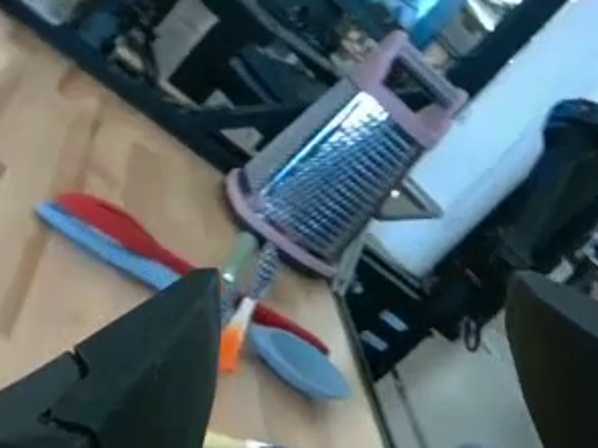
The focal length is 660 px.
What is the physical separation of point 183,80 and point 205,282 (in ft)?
1.803

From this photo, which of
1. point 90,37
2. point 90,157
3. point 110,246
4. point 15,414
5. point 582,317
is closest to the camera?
point 15,414

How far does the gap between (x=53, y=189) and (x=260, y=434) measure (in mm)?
174

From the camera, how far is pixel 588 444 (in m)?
0.083

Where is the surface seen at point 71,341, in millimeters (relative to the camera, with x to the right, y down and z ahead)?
(-102, 53, 301)

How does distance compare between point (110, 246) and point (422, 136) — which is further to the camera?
point (422, 136)

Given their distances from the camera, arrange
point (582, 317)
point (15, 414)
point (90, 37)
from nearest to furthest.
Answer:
point (15, 414) < point (582, 317) < point (90, 37)

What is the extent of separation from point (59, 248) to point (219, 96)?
37.6 cm

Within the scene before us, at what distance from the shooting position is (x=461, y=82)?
681 millimetres

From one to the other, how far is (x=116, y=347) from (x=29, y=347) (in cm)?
22.6

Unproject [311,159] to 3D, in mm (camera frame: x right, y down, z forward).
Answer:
(10, -53, 533)

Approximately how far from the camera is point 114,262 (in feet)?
1.167

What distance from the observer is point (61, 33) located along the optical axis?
48.8 centimetres

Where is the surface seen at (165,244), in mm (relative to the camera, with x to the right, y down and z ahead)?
(-82, 12, 404)

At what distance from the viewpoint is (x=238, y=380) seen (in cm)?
36.8

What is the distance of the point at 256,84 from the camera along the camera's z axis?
2.312ft

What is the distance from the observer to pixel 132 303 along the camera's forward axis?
1.142ft

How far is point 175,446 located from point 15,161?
31.0 cm

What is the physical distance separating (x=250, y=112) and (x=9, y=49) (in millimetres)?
272

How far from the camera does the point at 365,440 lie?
423mm

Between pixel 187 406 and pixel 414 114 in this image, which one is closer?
pixel 187 406

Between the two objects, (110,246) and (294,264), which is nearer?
(110,246)

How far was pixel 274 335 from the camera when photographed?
422 millimetres
